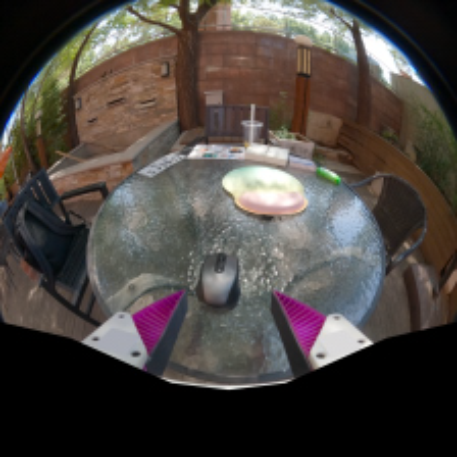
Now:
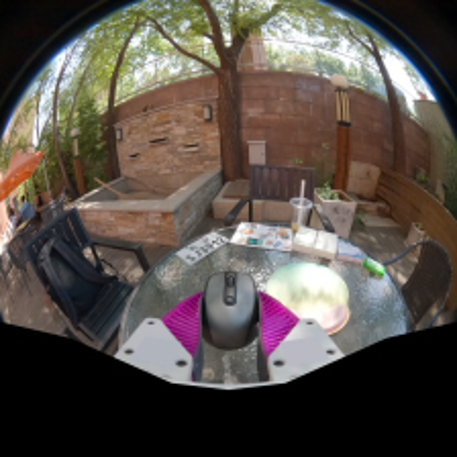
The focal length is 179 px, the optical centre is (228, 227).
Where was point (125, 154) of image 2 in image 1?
[84, 120]
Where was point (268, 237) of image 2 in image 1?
[222, 152]
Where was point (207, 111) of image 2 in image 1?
[164, 67]
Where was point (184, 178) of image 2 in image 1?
[141, 133]
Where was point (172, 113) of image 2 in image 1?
[129, 74]
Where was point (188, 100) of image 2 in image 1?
[146, 60]
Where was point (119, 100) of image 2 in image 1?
[79, 74]
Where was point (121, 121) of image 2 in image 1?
[80, 91]
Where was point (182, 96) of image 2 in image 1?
[141, 58]
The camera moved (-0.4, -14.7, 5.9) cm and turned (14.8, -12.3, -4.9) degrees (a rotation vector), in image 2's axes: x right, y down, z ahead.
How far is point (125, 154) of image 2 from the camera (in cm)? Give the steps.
In image 1: (84, 120)
Lens distortion: too large to triangulate
Depth by eye: about 348.5 cm
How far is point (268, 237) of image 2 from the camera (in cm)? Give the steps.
In image 1: (222, 152)
Lens distortion: too large to triangulate
Depth by eye: about 62.8 cm
